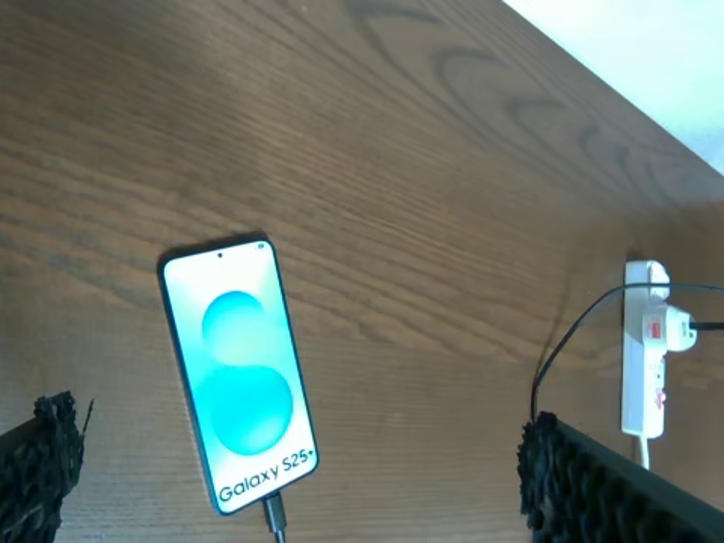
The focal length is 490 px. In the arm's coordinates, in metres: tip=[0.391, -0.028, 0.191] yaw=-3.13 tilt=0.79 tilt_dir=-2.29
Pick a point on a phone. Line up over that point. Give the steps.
Phone: at (222, 285)
Spot straight below the gripper: (89, 367)
Gap right in the image ≈ 0.072 m
Gap up in the image ≈ 0.046 m
Image right, in the arm's axes = (cos(yaw), sin(yaw)) = (cos(-3.13), sin(-3.13)) = (-1.000, -0.012)
Image up, in the arm's axes = (-sin(yaw), cos(yaw)) = (0.012, -1.000)
Move = gap right · image right + gap up · image up = 0.072 · (-1.000, -0.012) + 0.046 · (0.012, -1.000) = (-0.071, -0.047) m
Target = tip + move = (0.391, -0.028) + (-0.071, -0.047) = (0.320, -0.075) m
Length of the move = √((-0.071)² + (-0.047)²) = 0.085 m
Lined up to begin with (within 0.02 m)? 0.085 ≥ 0.02, so no
